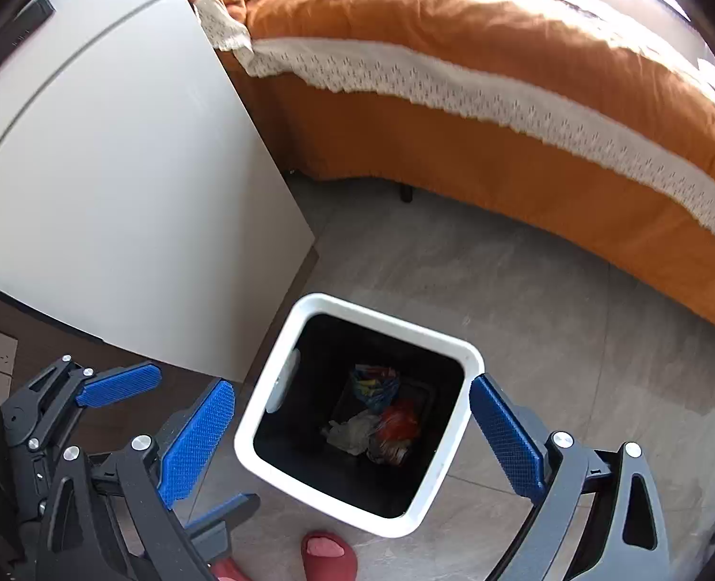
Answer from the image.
What distance separates pixel (271, 489) from the camera? -> 486 mm.
Let me check the distance from pixel (360, 77) to pixel (362, 234). -> 388 mm.
For this image, determine the depth of pixel (360, 77). -> 331 mm.
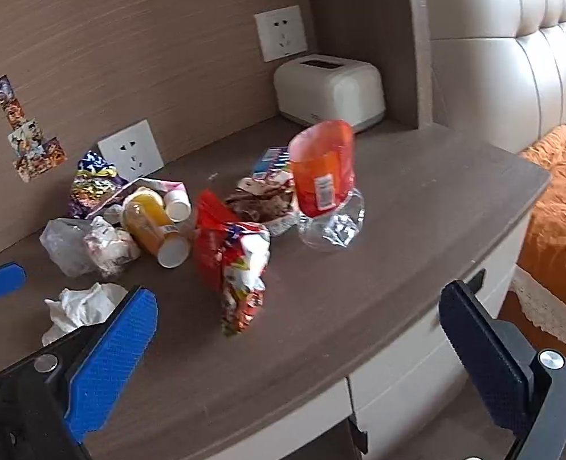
What distance separates pixel (27, 324) from the camera? -> 310 mm.
Let me check the distance from pixel (27, 324) to pixel (325, 333). -> 327 mm.
For this image, determine the depth of pixel (314, 385). -> 223 mm.
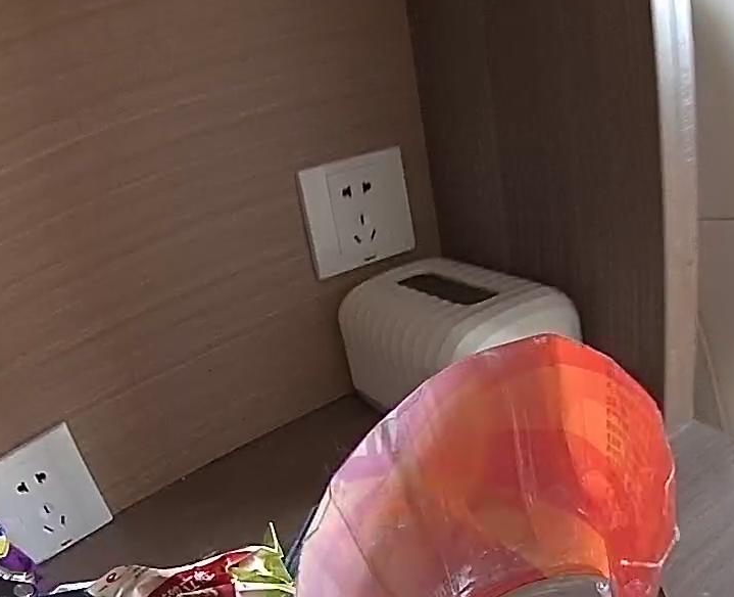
What distance separates pixel (624, 428) from the camera? -> 84 mm.
Let me check the distance from pixel (624, 428) to pixel (341, 454). -> 360 mm.
For this image, determine the depth of pixel (260, 25). -> 415 mm.
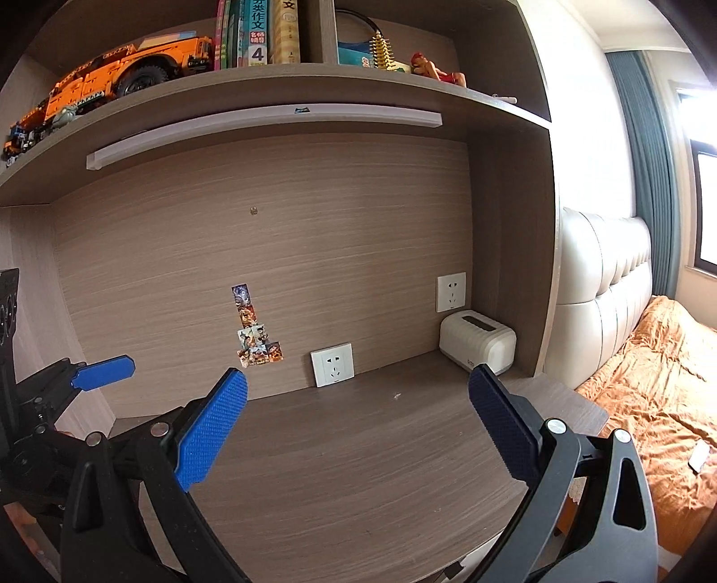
What distance separates pixel (428, 97) from the camera? -> 271 mm.
Let me check the distance from pixel (165, 311) to pixel (198, 389). -> 172 mm.
For this image, determine the depth of pixel (198, 389). -> 465 mm.
